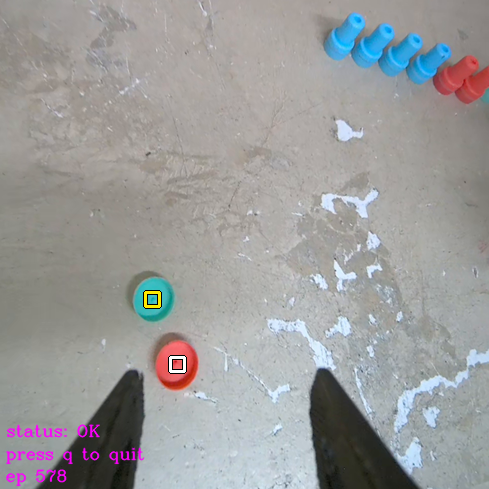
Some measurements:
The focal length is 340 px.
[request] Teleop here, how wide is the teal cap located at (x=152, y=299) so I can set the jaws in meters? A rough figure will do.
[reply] 0.03
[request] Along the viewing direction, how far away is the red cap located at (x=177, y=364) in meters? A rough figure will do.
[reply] 0.22
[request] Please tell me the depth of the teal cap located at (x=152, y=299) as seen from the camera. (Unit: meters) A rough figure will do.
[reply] 0.22
